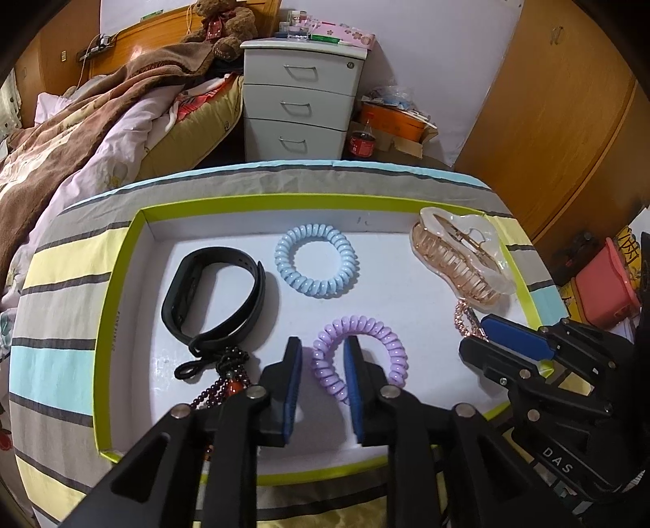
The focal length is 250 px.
Camera distance of point (284, 100)? Roughly is fine. Tell me briefly. Roughly 27 in.
Camera distance of point (310, 449)? Roughly is fine. Tell me briefly. Roughly 4 in.
Camera distance of point (445, 247)? Roughly is fine. Tell me briefly. Roughly 6 in.
Camera distance of point (319, 165)? Roughly is fine. Tell me briefly. Roughly 9 in.
Camera distance of point (508, 318)? Roughly is fine. Tell me briefly. Roughly 6 in.
Camera distance of point (226, 336)? Roughly is fine. Tell me briefly. Roughly 4 in.
From where this photo was taken, how far away is point (364, 211)? Roughly is fine. Tell me briefly. Looks like 7 in.
